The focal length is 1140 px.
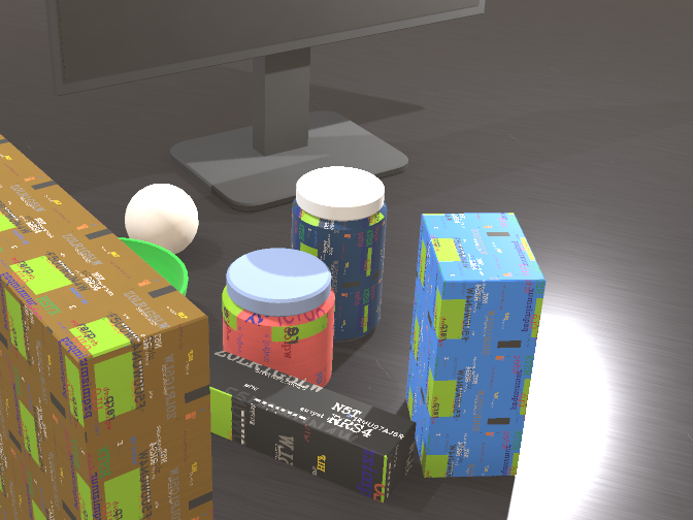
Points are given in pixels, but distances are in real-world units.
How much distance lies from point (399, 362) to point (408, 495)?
0.514 feet

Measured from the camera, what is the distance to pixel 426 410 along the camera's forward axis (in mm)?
783

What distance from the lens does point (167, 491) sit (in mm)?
472

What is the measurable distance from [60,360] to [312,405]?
1.244 feet

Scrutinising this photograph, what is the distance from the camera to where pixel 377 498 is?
2.533 ft

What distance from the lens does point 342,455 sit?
771 mm

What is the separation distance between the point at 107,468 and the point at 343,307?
47.7 cm

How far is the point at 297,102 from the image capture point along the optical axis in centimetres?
120.9

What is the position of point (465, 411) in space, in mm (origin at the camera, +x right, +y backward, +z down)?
(80, -769, 102)

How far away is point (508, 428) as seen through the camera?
0.78 meters

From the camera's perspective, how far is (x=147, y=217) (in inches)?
39.47

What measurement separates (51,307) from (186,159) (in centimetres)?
77.1

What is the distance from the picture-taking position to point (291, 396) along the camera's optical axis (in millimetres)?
802

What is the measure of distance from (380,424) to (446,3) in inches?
24.51

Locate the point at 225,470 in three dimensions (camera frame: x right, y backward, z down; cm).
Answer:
(-8.5, -79.3, 14.7)

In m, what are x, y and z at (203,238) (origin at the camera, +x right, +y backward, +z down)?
(-0.135, -1.076, -0.020)

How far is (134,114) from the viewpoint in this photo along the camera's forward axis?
1.33 meters

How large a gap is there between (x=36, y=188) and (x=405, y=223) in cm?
62.3
